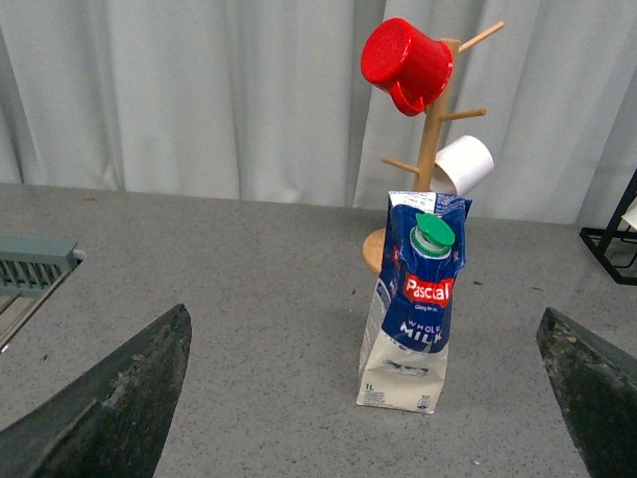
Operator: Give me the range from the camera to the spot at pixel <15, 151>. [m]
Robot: The camera sees the spot at pixel <15, 151> at a depth of 0.720m.
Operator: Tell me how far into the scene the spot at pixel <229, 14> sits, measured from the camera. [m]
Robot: Relative to the camera, the spot at pixel <229, 14> sits at a depth of 0.584m.
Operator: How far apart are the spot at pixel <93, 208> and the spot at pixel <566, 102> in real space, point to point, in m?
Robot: From the spot at pixel <93, 208> to the spot at pixel <566, 102> it is 0.749m.
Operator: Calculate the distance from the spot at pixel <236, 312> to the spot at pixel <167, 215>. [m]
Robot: The Euclidean distance from the spot at pixel <236, 312> to the spot at pixel <167, 215> measures 0.261m.
